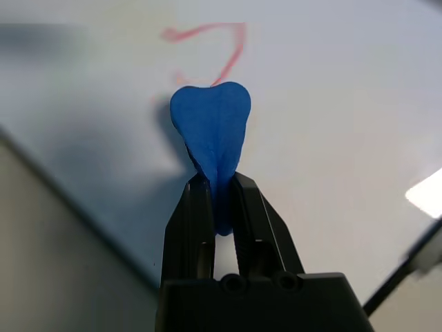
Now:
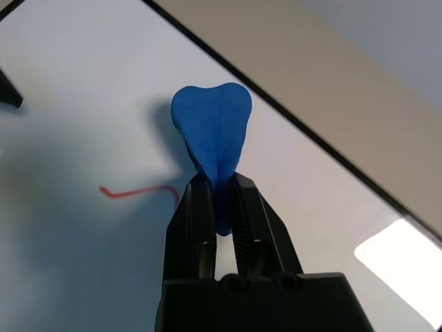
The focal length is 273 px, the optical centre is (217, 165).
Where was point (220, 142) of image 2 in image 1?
moved
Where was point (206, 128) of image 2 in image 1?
moved
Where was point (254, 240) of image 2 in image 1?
on the gripper
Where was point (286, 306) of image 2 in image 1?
on the gripper
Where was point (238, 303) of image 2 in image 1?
on the gripper
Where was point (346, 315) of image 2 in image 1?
on the gripper
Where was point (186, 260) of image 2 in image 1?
on the gripper
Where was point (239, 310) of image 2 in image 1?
on the gripper
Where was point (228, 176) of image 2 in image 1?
on the gripper
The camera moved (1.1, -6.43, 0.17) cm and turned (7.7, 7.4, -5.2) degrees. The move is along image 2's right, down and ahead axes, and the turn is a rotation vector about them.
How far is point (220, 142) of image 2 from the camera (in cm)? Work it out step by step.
Same point in image 1: it moved, so can't triangulate
Estimated depth ≈ 13.2 cm
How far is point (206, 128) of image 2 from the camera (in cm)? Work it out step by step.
Same point in image 1: it moved, so can't triangulate
Estimated depth ≈ 13.3 cm
